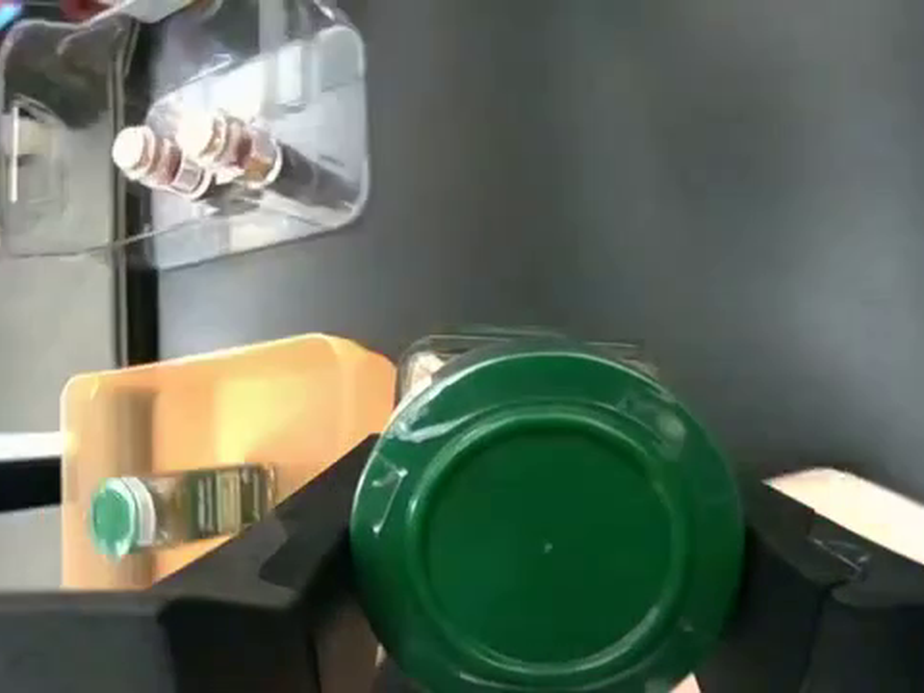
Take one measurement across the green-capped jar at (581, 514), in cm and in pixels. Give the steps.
True size ≈ 4.4 cm
Endpoints: (351, 514), (742, 514)
Size in the image = 742 - 351 = 391 px
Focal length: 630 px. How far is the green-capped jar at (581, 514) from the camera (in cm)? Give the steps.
Depth = focal length × true size / size in the image = 630 × 4.4 / 391 = 7.1 cm
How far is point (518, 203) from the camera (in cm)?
36.3
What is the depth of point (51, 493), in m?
1.30
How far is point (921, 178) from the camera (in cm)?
27.4
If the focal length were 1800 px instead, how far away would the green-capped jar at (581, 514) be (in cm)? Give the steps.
Depth = focal length × true size / size in the image = 1800 × 4.4 / 391 = 20.3 cm
